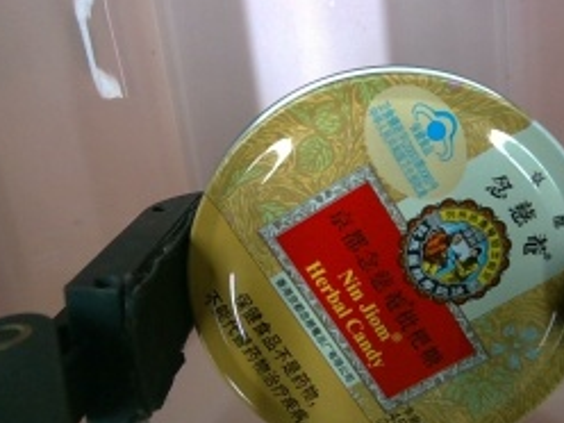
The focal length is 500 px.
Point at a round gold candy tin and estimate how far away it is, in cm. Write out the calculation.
Position in the image: (399, 260)
Endpoints: (253, 407), (537, 123)
Span in the image = √((537 − 253)² + (407 − 123)²) = 402 px
Actual span ≈ 5.9 cm
Depth = focal length × actual span / span in the image = 500 × 5.9 / 402 = 7.3 cm
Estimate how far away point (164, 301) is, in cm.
7.2
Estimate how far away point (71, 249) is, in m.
0.223
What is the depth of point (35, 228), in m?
0.220
